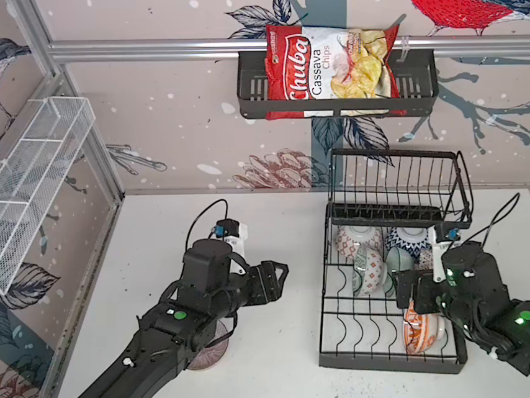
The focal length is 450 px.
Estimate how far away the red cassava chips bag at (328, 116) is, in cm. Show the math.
Edges: (268, 118), (389, 115)
Actual size: about 24.5 cm
Apparent size = sqrt((389 - 268)^2 + (118 - 115)^2) = 121 px
Depth = focal length * actual size / apparent size = 450 * 24.5 / 121 = 91.1 cm
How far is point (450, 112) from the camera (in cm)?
109.1
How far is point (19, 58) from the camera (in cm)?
89.0
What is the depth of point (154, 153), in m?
1.193
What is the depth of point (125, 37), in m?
0.932
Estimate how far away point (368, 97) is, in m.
0.894
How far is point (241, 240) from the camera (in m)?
0.746
